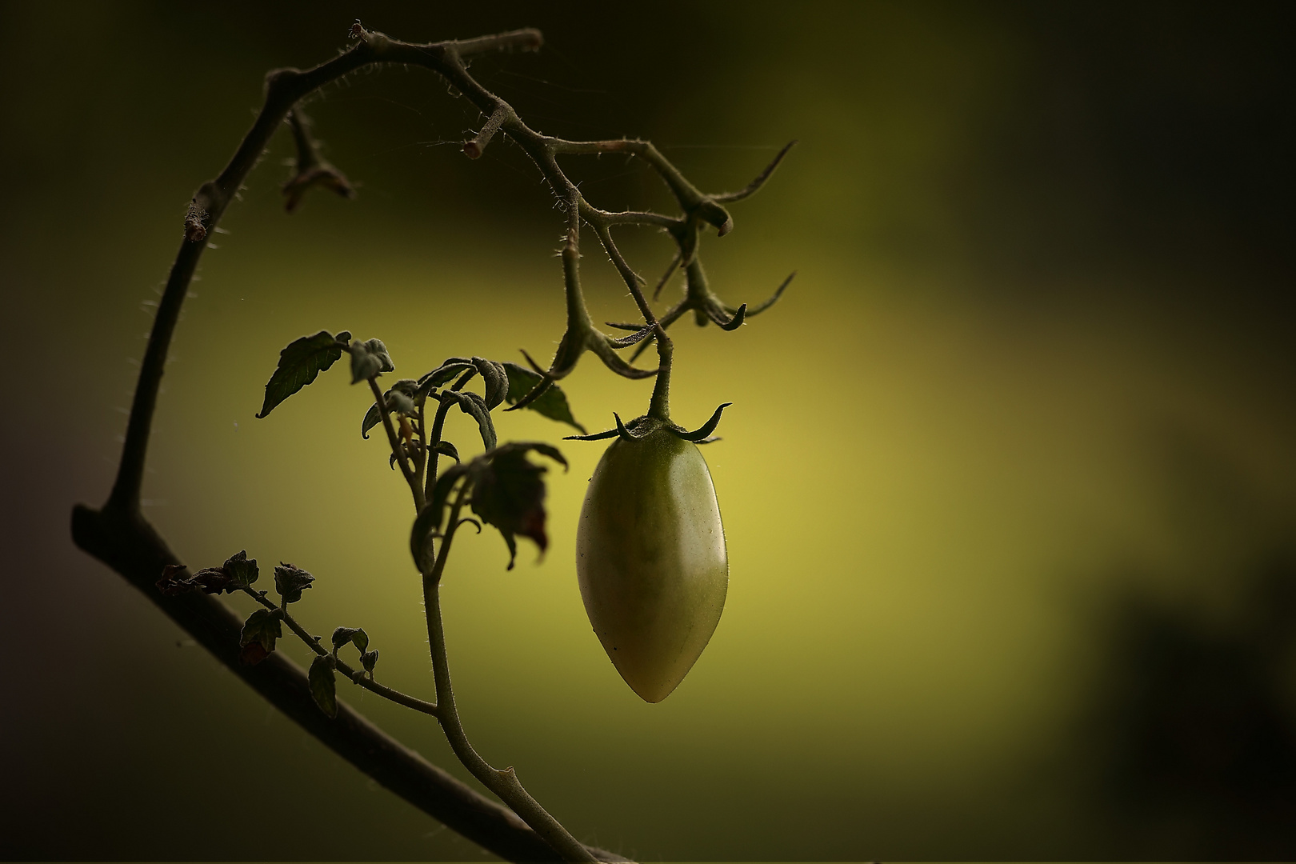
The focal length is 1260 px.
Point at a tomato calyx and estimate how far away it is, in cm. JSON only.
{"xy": [654, 425], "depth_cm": 23.7}
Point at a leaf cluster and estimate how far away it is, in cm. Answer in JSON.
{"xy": [489, 499], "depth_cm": 20.0}
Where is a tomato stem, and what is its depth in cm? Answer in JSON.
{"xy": [662, 377], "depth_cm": 24.0}
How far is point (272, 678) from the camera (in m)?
0.266
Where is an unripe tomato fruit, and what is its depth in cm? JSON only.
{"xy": [654, 558], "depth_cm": 22.6}
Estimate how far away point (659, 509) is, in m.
0.226
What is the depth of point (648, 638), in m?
0.230
